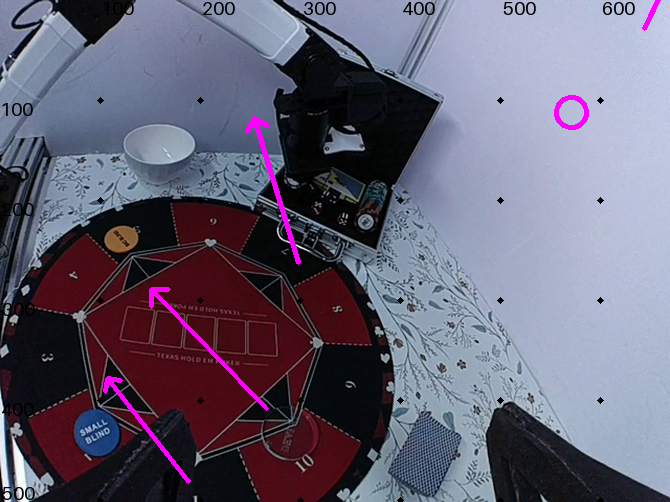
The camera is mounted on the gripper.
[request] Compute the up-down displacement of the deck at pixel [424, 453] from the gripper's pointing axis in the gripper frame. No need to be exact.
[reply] down: 0.27 m
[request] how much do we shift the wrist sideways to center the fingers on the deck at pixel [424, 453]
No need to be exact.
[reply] right: 0.10 m
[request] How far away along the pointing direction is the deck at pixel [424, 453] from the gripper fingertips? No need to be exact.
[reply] 0.15 m
